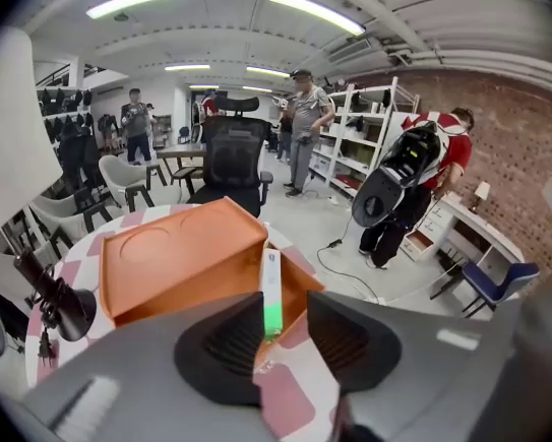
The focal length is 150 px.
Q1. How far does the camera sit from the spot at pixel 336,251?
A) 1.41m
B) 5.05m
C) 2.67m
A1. A

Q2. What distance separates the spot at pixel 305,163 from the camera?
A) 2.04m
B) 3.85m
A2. A

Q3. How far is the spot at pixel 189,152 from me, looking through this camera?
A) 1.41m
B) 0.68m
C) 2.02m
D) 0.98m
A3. A

